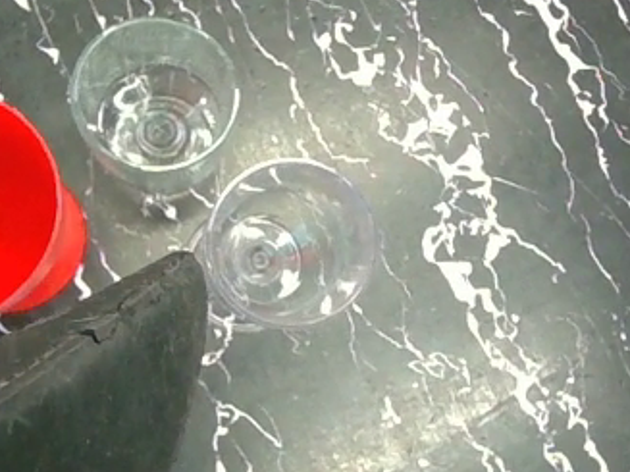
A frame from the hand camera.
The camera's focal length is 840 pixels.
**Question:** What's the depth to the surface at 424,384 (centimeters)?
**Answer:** 48.1 centimeters

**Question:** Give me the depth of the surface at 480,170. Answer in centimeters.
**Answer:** 49.6 centimeters

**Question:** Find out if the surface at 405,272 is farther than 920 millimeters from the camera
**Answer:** No

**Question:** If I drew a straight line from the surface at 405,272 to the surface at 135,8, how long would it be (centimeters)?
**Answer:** 21.1 centimeters

